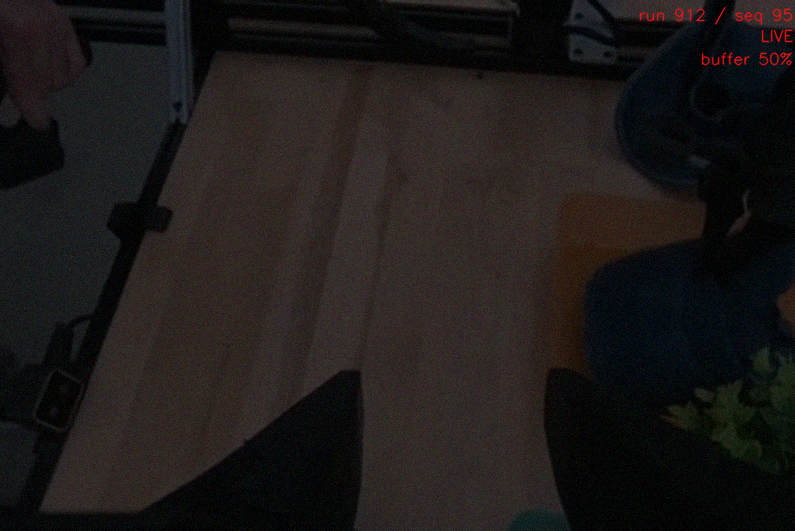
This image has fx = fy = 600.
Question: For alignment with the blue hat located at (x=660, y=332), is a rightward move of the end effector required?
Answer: yes

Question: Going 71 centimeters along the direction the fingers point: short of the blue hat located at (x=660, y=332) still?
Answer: no

